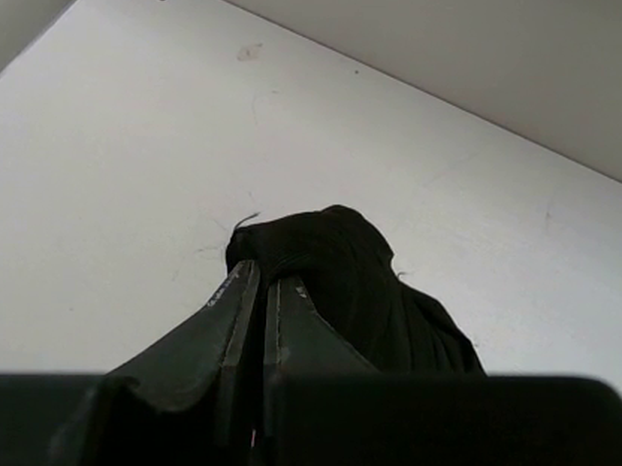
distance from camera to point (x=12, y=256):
63 cm.
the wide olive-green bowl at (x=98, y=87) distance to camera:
Not in frame.
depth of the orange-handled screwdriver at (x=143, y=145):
Orange-handled screwdriver not visible.
